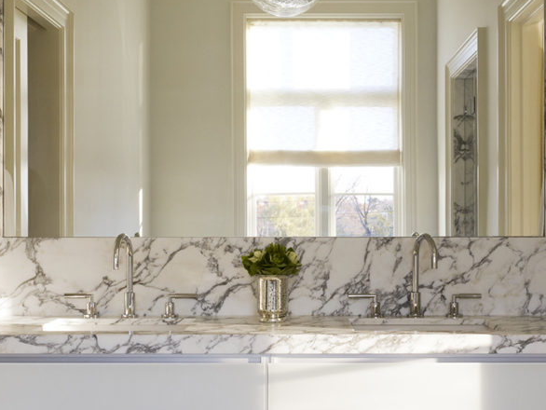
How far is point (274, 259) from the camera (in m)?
2.74
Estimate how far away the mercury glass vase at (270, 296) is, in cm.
271.7
